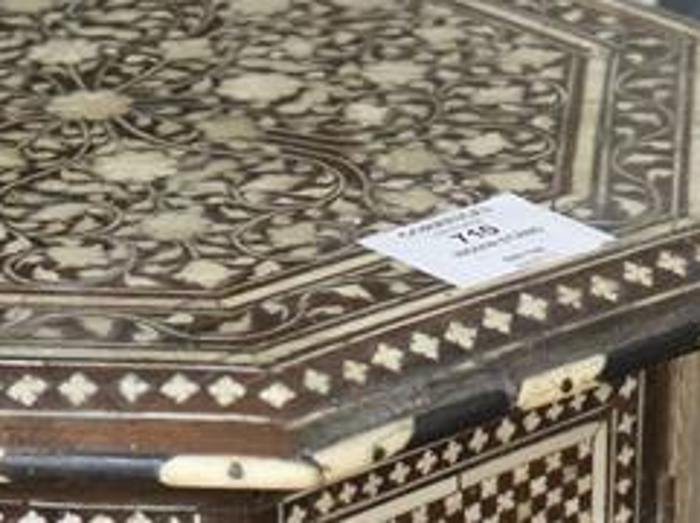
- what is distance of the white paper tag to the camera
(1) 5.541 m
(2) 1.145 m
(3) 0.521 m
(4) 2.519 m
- (2) 1.145 m
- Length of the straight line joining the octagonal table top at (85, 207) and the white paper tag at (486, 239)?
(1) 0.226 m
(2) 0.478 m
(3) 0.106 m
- (3) 0.106 m
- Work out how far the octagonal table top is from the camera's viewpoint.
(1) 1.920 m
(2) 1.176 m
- (2) 1.176 m
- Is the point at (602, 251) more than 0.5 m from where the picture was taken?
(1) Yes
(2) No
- (1) Yes
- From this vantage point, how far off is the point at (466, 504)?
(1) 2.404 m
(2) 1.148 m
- (2) 1.148 m
